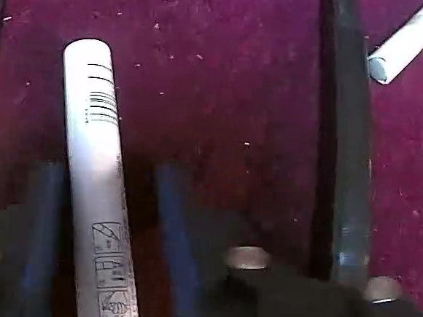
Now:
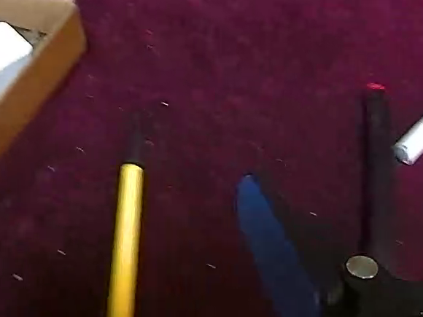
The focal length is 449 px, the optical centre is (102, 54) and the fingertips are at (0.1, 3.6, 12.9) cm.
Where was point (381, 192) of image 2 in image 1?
[347, 110]
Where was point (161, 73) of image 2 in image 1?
out of view
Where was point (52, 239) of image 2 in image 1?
out of view
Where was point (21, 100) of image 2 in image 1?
out of view
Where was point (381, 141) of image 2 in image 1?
[347, 41]
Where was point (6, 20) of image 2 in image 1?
out of view
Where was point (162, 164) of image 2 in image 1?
[24, 49]
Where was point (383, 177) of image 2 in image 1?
[350, 90]
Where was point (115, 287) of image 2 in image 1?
out of view
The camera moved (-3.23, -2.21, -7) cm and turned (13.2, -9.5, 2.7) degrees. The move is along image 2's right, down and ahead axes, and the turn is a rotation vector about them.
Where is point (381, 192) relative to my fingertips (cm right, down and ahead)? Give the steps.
Same point in image 1: (347, 110)
Lens distortion: too large to triangulate
Depth: about 17.3 cm
Right of the camera: about 13.0 cm
Down from the camera: about 6.4 cm
From the fingertips = (right, down, depth) - fingertips = (13.0, 6.4, 17.3) - (0.1, 3.6, 12.9) = (12.9, 2.8, 4.4) cm
If I closed now, would that point be between the fingertips? no
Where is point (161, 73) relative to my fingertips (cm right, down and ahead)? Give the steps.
Same point in image 1: out of view, so can't triangulate
Depth: about 27.4 cm
Right of the camera = (x - centre x) * depth / focal length = (161 - 102) * 27.4 / 449 = 3.6 cm
Down from the camera = (y - centre y) * depth / focal length = (73 - 54) * 27.4 / 449 = 1.2 cm
From the fingertips = (right, down, depth) - fingertips = (3.6, 1.2, 27.4) - (0.1, 3.6, 12.9) = (3.5, -2.4, 14.5) cm
If I closed now, would that point be between the fingertips? no
